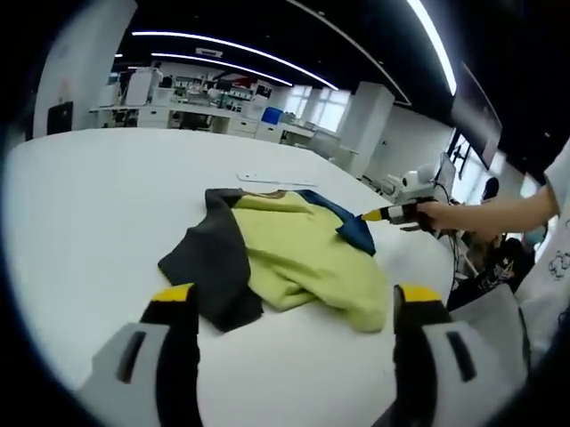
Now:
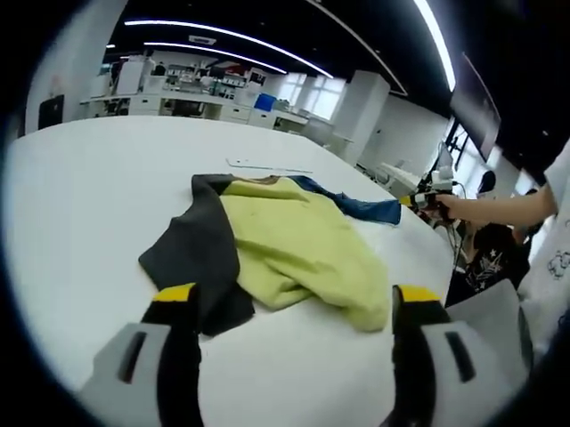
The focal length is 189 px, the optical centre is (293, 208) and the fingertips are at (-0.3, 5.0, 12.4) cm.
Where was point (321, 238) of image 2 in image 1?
[325, 248]
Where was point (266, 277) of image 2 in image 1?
[274, 282]
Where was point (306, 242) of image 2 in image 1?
[311, 251]
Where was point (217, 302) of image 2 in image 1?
[230, 303]
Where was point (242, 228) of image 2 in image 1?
[253, 238]
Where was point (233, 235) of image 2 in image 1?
[245, 244]
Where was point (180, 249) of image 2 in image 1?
[196, 256]
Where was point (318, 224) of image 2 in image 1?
[322, 235]
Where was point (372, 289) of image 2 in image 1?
[371, 293]
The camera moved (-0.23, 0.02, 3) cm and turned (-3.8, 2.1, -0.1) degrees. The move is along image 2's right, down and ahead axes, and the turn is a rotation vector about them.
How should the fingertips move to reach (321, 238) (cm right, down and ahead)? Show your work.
In image 1: (325, 248)
Lens distortion: small
With the camera's turn undone = (325, 248) rotated by (3.8, -2.1, 0.1) degrees = (318, 235)
Parallax in x = 318 − 321 = -3 px, too small to triangulate
Depth by eye ≈ 33.4 cm
Right of the camera ≈ 5.2 cm
Down from the camera ≈ 5.5 cm
From the fingertips = (right, down, depth) − fingertips = (5.2, 5.5, 33.4) − (-0.3, 5.0, 12.4) = (5.5, 0.5, 21.0) cm
Between the fingers? no
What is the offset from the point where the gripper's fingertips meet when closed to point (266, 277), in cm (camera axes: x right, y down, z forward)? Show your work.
In image 1: (274, 282)
Lens distortion: small
With the camera's turn undone = (274, 282) rotated by (3.8, -2.1, 0.1) degrees = (267, 268)
Parallax in y = 268 − 277 = -9 px, too small to triangulate
Depth by eye ≈ 22.2 cm
Right of the camera ≈ -3.3 cm
Down from the camera ≈ 8.7 cm
From the fingertips = (right, down, depth) − fingertips = (-3.3, 8.7, 22.2) − (-0.3, 5.0, 12.4) = (-3.0, 3.7, 9.8) cm
Between the fingers? no
